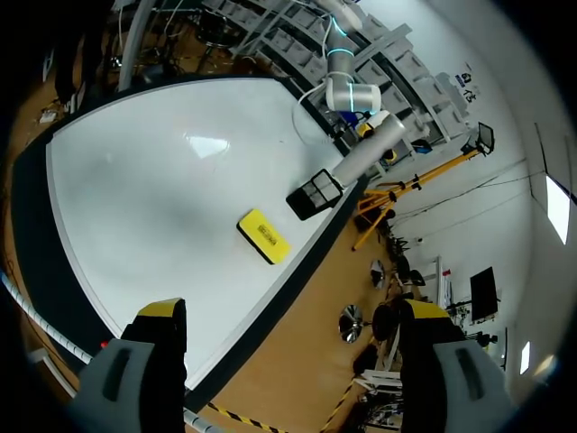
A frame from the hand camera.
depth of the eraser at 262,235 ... 0.356 metres
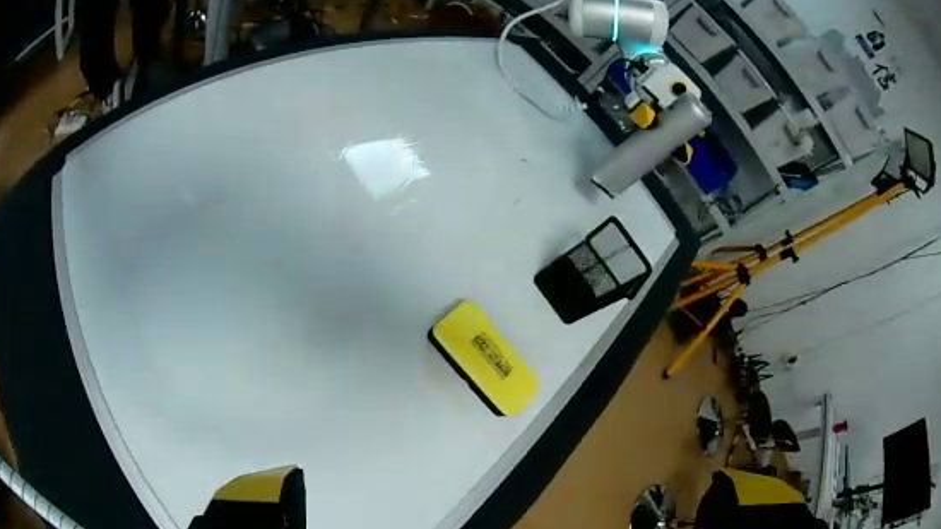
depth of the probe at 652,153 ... 0.395 metres
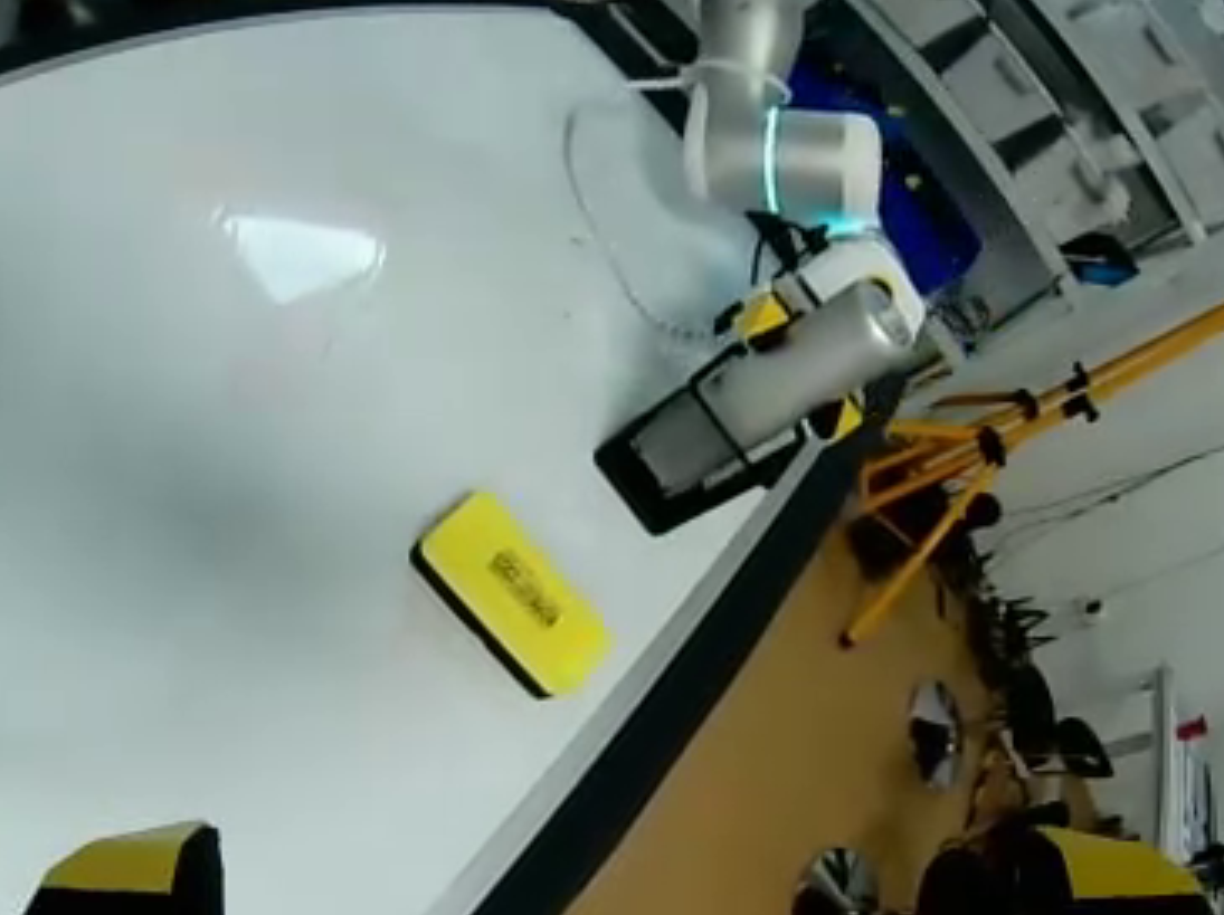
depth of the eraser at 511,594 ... 0.357 metres
